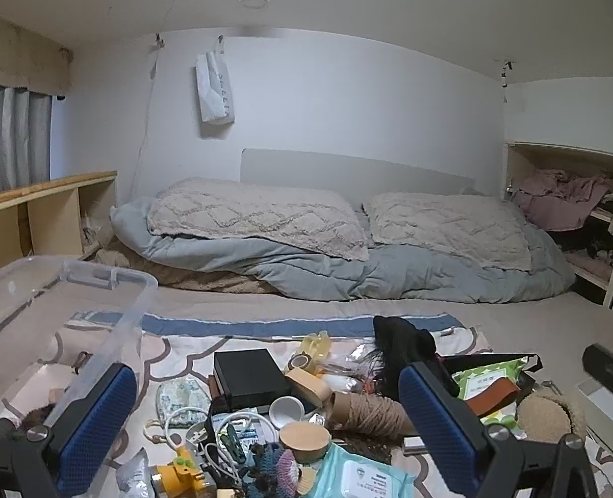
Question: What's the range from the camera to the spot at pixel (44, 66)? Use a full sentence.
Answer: The camera's distance to the spot at pixel (44, 66) comes out to 775 mm.

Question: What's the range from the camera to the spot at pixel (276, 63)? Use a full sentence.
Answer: The camera's distance to the spot at pixel (276, 63) comes out to 1159 mm.

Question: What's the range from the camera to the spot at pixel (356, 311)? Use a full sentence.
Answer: The camera's distance to the spot at pixel (356, 311) comes out to 826 mm.

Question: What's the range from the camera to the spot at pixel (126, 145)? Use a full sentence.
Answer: The camera's distance to the spot at pixel (126, 145) comes out to 1143 mm.

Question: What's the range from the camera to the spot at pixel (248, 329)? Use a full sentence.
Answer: The camera's distance to the spot at pixel (248, 329) comes out to 656 mm.

